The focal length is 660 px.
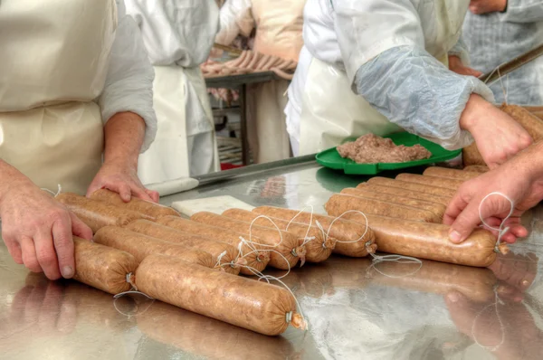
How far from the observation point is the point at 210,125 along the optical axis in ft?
16.5

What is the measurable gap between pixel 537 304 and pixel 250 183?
1464 millimetres

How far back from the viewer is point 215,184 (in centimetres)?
281

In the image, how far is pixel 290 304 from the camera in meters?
1.44

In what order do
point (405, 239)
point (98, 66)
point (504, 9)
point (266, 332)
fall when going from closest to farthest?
point (266, 332) < point (405, 239) < point (98, 66) < point (504, 9)

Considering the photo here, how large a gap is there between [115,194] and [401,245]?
0.98 meters

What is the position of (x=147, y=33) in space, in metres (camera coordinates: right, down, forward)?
(-0.88, -1.04, 4.66)

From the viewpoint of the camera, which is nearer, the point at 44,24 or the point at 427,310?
the point at 427,310

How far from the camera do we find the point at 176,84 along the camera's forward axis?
4.86 m

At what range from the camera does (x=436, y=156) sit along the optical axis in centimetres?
287

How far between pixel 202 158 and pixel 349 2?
2.64m

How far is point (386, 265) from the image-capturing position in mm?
1898

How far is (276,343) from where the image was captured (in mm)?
1438

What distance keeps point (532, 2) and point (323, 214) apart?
306cm

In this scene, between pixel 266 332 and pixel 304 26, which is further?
pixel 304 26

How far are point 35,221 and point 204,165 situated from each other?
336cm

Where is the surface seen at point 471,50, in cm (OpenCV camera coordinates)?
(152, -99, 501)

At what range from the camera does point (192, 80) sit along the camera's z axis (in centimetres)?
497

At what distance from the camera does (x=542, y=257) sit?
75.1 inches

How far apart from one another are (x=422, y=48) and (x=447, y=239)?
1.01m

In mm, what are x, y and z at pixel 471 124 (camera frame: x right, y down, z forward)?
(710, -197, 2326)

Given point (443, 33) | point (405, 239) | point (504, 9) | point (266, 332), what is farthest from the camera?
point (504, 9)

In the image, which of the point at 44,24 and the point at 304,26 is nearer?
the point at 44,24
